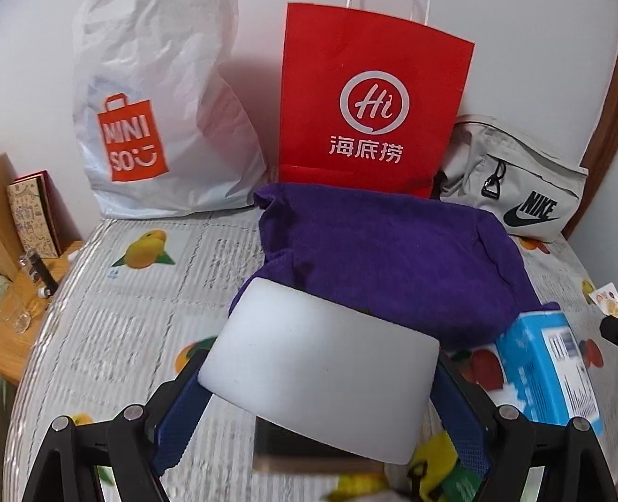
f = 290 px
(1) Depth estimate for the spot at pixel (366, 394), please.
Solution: About 8.5 cm
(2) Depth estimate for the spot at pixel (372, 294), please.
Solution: About 29.3 cm
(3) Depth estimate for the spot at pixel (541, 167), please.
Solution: About 34.9 cm
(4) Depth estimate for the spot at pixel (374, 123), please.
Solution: About 32.8 cm
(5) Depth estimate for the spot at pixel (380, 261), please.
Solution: About 33.0 cm
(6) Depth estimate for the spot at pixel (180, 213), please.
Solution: About 34.2 cm
